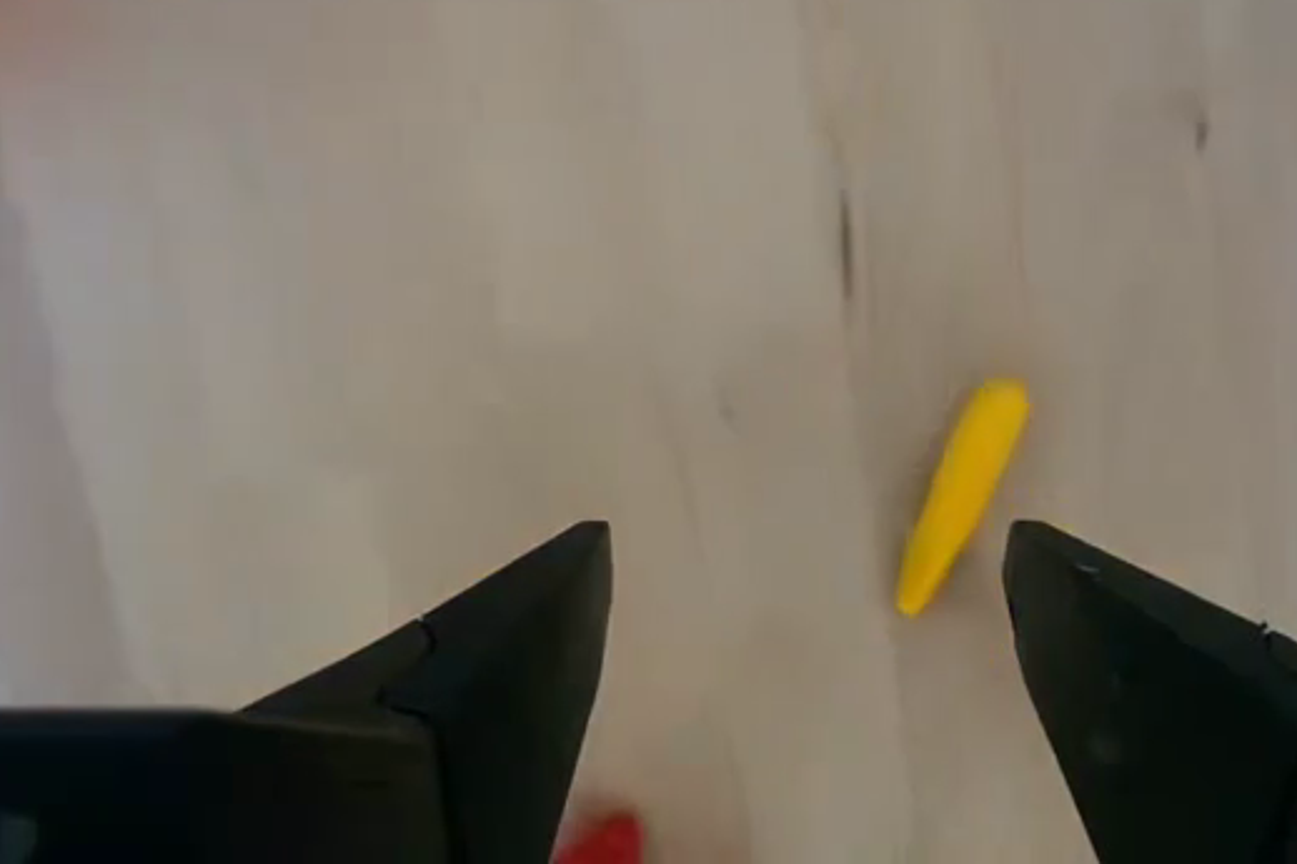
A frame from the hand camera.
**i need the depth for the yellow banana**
20.8 centimetres

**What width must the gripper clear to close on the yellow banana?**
1.7 centimetres

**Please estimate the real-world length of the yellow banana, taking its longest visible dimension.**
6.8 centimetres

